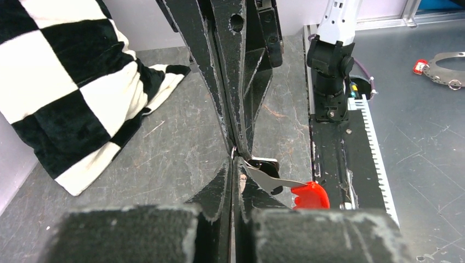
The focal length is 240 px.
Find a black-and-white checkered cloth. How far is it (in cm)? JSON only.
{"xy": [81, 90], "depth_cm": 53.1}
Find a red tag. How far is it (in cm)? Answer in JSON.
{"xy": [421, 62], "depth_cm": 57.0}
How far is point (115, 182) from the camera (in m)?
0.541
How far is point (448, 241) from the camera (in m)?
0.358
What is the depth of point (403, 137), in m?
0.473
